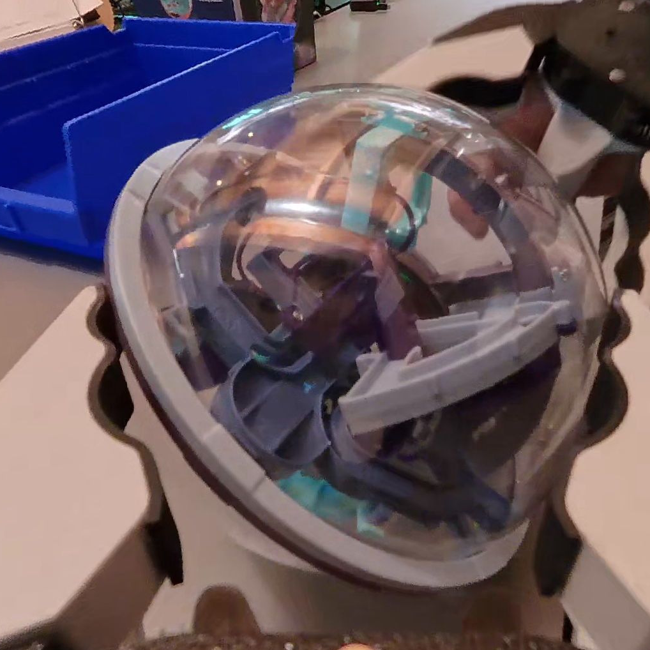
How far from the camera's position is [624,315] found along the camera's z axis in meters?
0.108

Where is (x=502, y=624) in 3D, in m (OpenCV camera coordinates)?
(0.020, 0.033, 0.056)

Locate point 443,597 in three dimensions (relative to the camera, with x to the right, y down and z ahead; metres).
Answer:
(0.043, 0.098, 0.183)

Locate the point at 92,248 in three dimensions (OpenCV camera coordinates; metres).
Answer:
(-0.163, -0.054, 0.377)

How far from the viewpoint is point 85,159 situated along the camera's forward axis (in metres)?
0.324

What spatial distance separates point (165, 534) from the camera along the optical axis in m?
0.076

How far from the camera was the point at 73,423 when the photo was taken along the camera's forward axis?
8.7 centimetres

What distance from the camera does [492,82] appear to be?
0.675 ft

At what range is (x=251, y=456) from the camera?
10.3 cm

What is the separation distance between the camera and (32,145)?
50.4 centimetres

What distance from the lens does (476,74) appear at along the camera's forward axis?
20.4 cm

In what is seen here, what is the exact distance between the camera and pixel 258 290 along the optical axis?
0.112 m
